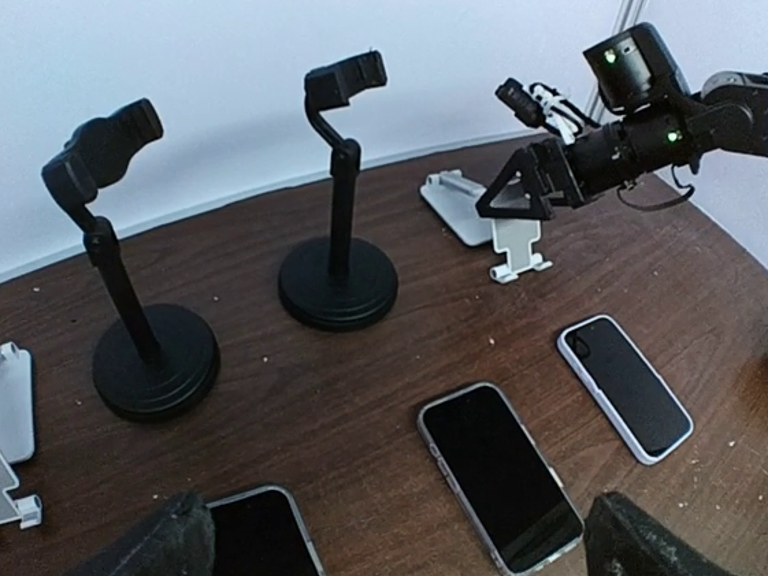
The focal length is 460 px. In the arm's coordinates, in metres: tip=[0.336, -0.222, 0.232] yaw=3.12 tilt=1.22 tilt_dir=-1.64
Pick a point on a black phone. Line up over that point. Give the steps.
Black phone: at (266, 560)
Going straight down, the gripper lands: below the image
Offset right in the image ~ -0.061 m
Offset up in the image ~ 0.026 m
Image right, in the arm's axes = (cos(yaw), sin(yaw)) = (cos(3.12), sin(3.12)) = (-1.000, 0.022)
Image up, in the arm's axes = (-sin(yaw), cos(yaw)) = (-0.022, -1.000)
Move = offset right * image right + offset up * image up = -0.061 * (-1.000, 0.022) + 0.026 * (-0.022, -1.000) = (0.060, -0.027) m
New position = tip + move = (0.336, -0.222) + (0.060, -0.027) = (0.396, -0.249) m
Length of the move = sqrt(0.060**2 + (-0.027)**2) = 0.066 m
Lined up already (within 0.02 m)? 0.066 >= 0.02, so no
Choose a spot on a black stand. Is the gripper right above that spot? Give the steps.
Black stand: at (338, 279)
Going straight down, the gripper lands: below the image
Offset right in the image ~ -0.032 m
Offset up in the image ~ 0.271 m
Image right, in the arm's axes = (cos(yaw), sin(yaw)) = (cos(3.12), sin(3.12)) = (-1.000, 0.022)
Image up, in the arm's axes = (-sin(yaw), cos(yaw)) = (-0.022, -1.000)
Move = offset right * image right + offset up * image up = -0.032 * (-1.000, 0.022) + 0.271 * (-0.022, -1.000) = (0.026, -0.272) m
New position = tip + move = (0.336, -0.222) + (0.026, -0.272) = (0.362, -0.494) m
Length of the move = sqrt(0.026**2 + (-0.272)**2) = 0.273 m
Lined up (within 0.02 m)? 0.273 >= 0.02, so no
